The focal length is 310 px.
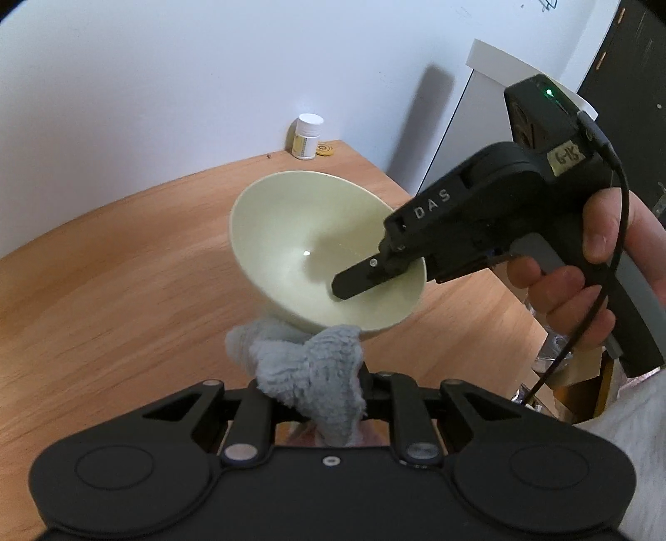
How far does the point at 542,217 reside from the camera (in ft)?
0.465

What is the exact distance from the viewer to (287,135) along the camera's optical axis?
1.519 feet

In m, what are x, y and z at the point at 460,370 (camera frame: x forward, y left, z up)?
(0.311, -0.133, -0.092)

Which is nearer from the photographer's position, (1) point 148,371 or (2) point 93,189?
(1) point 148,371

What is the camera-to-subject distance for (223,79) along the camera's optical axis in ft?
1.040

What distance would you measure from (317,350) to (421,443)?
51 millimetres

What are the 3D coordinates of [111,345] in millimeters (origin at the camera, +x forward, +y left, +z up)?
(237, 211, -57)

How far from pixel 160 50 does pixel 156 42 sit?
0.039ft

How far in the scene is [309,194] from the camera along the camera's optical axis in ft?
0.689

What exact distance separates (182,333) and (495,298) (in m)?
0.382

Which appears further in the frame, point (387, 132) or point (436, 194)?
point (387, 132)

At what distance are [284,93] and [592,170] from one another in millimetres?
410

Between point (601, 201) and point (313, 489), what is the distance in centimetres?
18.2

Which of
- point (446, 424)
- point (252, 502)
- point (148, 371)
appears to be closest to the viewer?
point (252, 502)

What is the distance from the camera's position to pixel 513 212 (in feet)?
0.473

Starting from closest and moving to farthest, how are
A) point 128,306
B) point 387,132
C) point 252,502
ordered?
point 252,502 < point 128,306 < point 387,132

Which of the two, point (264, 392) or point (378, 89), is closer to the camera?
point (264, 392)

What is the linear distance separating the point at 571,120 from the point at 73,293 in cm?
44.5

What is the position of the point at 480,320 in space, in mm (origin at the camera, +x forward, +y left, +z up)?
(363, -179, -45)

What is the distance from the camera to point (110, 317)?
252 millimetres

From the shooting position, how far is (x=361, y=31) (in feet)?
1.204

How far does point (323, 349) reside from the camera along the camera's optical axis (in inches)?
4.11

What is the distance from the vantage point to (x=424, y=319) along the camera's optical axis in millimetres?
347
